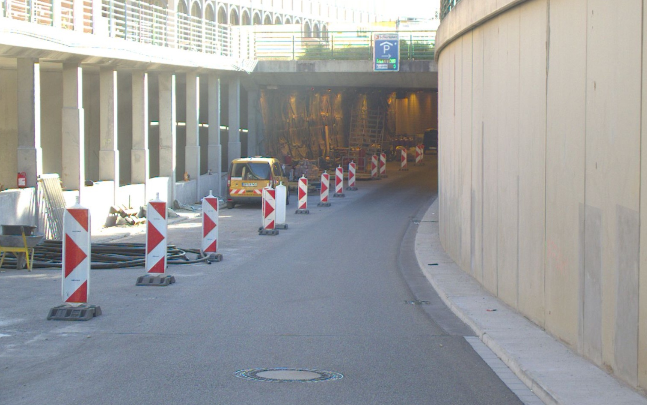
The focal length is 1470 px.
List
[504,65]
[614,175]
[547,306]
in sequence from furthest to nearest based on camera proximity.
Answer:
[504,65]
[547,306]
[614,175]

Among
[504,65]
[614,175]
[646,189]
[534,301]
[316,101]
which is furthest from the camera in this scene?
[316,101]

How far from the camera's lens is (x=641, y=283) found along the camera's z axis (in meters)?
10.2

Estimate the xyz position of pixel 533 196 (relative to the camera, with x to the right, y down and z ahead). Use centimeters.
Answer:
(224, -6, 1566)

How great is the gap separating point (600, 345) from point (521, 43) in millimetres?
5768

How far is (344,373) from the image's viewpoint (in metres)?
11.6

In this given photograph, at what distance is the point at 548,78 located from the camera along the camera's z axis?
47.2 ft

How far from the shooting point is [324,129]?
78315mm

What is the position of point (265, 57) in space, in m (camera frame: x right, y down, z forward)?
(-2.72, -6.79, 69.20)

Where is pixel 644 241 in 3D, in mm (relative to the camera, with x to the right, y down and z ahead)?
(2199, 267, 10093)

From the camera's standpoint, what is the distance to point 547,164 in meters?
14.6

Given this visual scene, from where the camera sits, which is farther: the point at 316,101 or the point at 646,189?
the point at 316,101

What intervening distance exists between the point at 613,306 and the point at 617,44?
195 cm

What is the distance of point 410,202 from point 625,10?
149 ft

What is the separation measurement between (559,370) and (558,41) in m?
3.70

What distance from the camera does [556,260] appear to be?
1385 cm

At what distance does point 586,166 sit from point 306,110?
61081 millimetres

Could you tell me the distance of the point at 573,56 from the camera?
13023 millimetres

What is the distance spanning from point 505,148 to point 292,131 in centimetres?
5200

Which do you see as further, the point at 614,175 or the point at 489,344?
the point at 489,344

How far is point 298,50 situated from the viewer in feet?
226

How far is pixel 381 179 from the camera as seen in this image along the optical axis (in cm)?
6981

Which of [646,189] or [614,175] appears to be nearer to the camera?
[646,189]
